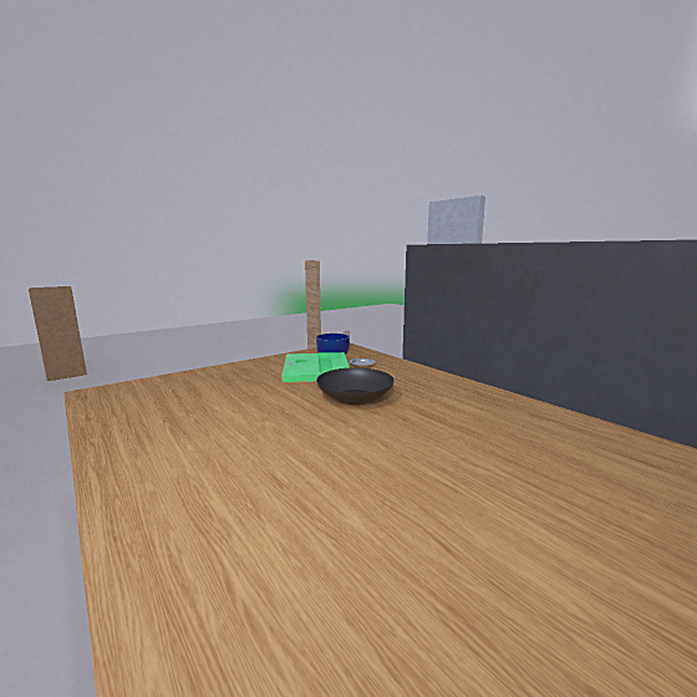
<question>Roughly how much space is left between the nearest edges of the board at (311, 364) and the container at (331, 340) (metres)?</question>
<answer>Approx. 0.022 m.</answer>
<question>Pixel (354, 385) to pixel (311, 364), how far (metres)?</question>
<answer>Approx. 0.178 m.</answer>
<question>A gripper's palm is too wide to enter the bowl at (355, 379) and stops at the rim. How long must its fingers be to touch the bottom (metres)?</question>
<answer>Approx. 0.037 m.</answer>
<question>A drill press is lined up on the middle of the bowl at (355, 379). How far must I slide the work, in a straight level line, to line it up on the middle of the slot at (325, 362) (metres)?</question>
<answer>Approx. 0.222 m.</answer>
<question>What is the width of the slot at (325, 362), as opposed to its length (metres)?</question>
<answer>Approx. 0.032 m.</answer>
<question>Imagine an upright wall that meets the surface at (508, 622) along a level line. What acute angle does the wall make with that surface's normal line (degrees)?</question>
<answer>Approx. 0 deg.</answer>
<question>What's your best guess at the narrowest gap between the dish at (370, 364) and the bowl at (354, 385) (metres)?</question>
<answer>Approx. 0.131 m.</answer>
